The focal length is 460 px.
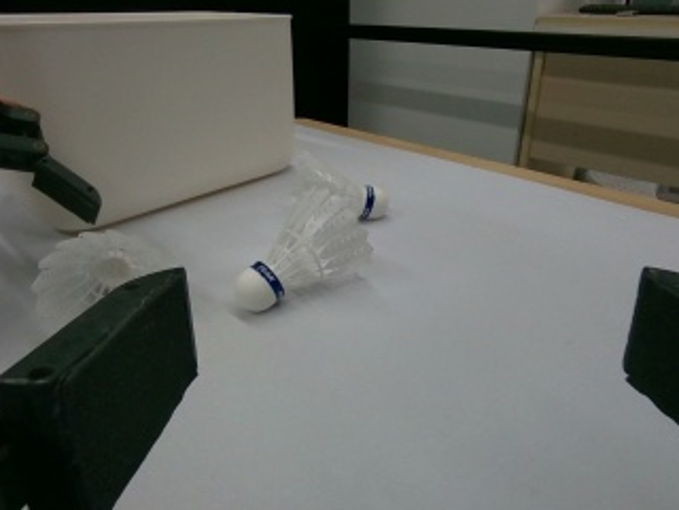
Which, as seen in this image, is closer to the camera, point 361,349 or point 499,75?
point 361,349

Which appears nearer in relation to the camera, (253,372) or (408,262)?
(253,372)

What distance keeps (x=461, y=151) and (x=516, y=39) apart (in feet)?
1.858

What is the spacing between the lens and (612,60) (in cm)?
123.7

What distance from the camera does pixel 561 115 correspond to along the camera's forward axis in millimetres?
1387

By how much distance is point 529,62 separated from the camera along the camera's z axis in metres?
1.374

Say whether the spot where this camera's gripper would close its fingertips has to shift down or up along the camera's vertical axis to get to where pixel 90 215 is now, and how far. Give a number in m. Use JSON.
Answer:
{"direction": "up", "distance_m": 0.033}

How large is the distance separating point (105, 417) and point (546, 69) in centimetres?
158.0

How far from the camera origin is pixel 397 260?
32.2cm

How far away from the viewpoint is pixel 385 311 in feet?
0.886

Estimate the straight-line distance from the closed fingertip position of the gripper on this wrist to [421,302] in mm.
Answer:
169

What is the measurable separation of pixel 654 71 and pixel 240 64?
125.2 centimetres

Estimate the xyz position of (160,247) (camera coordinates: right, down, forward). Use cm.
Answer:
(-13.2, -0.5, 34.9)

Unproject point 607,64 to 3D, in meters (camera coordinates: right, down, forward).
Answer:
(0.757, -0.536, 1.248)

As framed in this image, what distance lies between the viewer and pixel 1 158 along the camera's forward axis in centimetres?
26.2

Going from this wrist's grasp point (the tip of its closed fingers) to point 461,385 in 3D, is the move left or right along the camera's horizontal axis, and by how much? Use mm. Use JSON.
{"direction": "right", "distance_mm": 42}

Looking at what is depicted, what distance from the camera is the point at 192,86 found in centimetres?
37.8

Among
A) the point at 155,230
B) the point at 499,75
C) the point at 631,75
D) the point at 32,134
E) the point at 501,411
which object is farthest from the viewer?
the point at 499,75

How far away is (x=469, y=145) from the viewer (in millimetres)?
1613

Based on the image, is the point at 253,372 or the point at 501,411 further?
the point at 253,372

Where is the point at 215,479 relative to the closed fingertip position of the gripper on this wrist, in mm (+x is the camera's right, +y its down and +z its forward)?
(-63, 77, 66)

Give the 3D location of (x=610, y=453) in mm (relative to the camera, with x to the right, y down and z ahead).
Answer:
(109, 80, 177)

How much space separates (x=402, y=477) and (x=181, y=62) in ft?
1.099

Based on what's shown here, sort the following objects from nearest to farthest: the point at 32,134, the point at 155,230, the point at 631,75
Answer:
the point at 32,134 → the point at 155,230 → the point at 631,75

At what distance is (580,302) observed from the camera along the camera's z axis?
26.9cm

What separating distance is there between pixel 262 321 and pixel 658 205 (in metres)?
0.364

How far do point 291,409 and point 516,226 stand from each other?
0.245 meters
